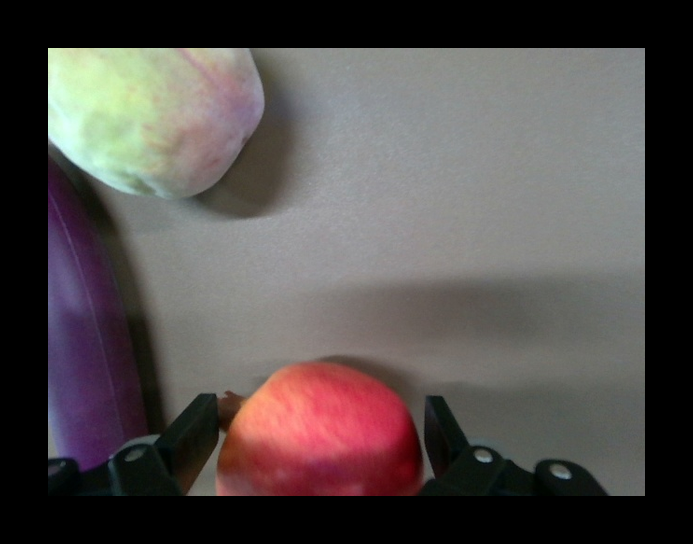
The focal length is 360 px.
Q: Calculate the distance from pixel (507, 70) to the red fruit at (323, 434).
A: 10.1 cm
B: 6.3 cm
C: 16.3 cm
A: C
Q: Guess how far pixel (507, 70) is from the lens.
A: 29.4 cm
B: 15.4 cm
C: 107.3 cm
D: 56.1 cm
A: B
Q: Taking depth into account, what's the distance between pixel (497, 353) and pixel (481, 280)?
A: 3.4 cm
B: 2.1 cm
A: A
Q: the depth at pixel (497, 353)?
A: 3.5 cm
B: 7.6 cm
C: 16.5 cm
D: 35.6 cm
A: C
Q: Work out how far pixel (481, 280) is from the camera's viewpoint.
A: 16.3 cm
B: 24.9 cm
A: A
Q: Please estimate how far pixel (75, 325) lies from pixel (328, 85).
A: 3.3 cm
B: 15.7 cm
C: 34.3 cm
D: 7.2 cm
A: B
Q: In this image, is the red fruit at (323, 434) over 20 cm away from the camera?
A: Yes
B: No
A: B
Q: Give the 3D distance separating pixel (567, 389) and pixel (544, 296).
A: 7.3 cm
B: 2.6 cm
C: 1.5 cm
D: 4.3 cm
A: D
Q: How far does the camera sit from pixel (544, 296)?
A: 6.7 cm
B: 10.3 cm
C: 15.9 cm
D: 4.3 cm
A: C
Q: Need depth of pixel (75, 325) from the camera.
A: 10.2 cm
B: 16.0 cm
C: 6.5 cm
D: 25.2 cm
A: B
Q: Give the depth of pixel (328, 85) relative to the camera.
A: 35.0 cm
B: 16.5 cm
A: B
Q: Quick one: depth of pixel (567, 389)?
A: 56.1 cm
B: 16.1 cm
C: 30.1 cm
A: B
